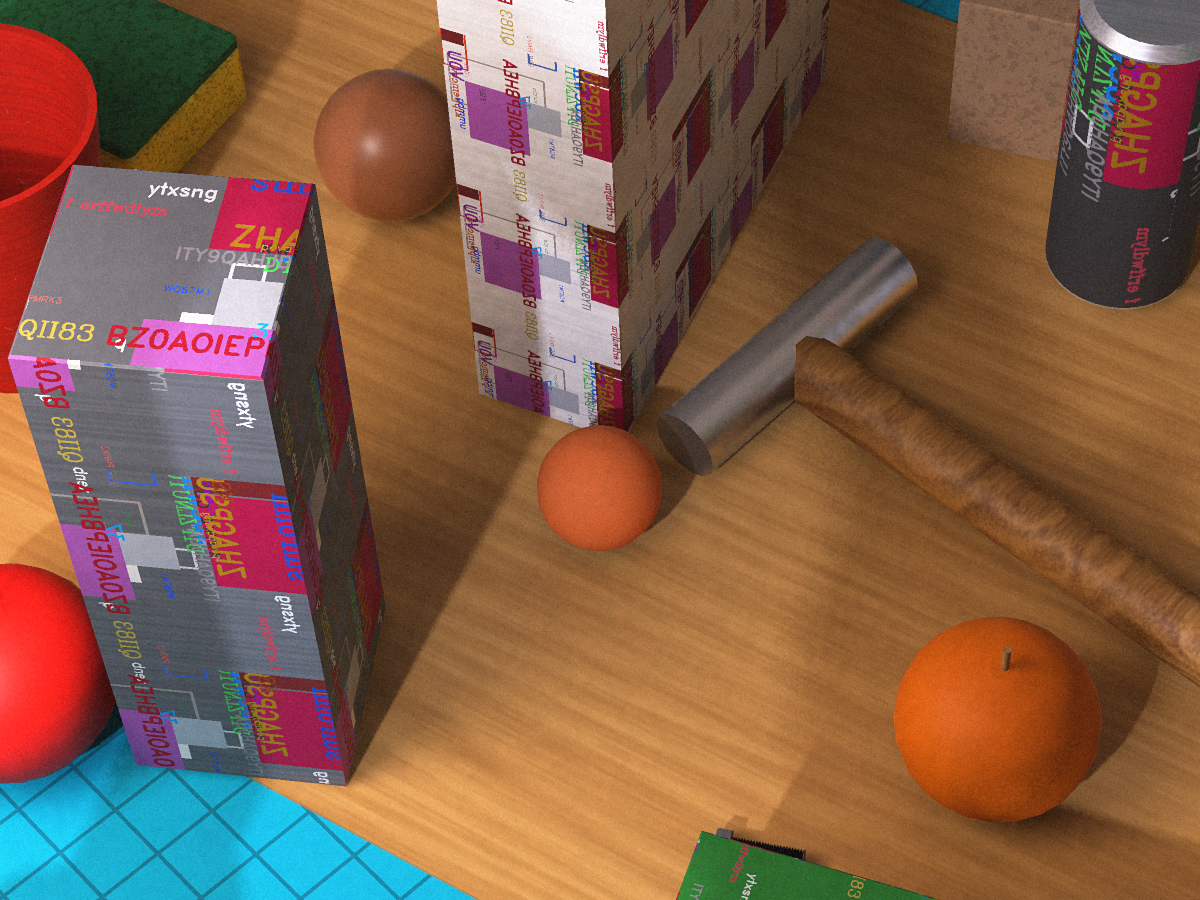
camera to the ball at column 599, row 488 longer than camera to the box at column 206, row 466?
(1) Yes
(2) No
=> 1
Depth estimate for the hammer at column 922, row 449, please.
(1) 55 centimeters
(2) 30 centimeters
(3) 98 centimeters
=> 3
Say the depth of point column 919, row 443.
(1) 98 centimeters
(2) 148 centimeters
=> 1
